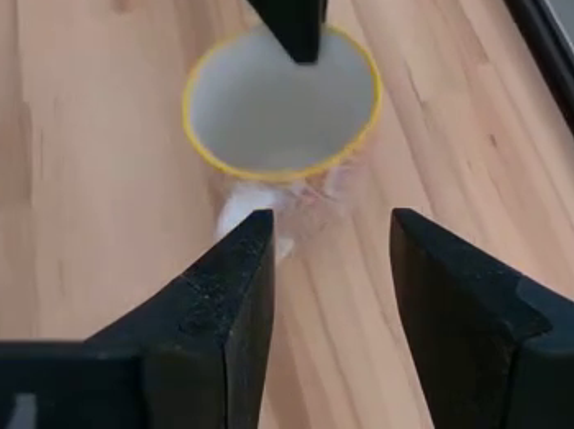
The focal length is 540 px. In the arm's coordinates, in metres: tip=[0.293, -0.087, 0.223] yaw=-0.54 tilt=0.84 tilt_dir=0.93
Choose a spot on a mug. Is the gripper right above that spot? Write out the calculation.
Mug: pixel (279, 115)
Where the gripper would land: (262, 351)
Error right in the picture ~ -0.003 m
Error up in the picture ~ 0.098 m
Picture right, in the arm's axes = (cos(yaw), sin(yaw)) = (cos(-0.54), sin(-0.54)) = (0.858, -0.514)
Picture up, in the arm's axes = (-sin(yaw), cos(yaw)) = (0.514, 0.858)
Move = error right * picture right + error up * picture up = -0.003 * (0.858, -0.514) + 0.098 * (0.514, 0.858) = (0.048, 0.086) m
New position = tip + move = (0.293, -0.087) + (0.048, 0.086) = (0.341, -0.001) m
Length of the move = sqrt(0.048**2 + 0.086**2) = 0.098 m
Lined up (within 0.02 m)? 0.098 >= 0.02, so no
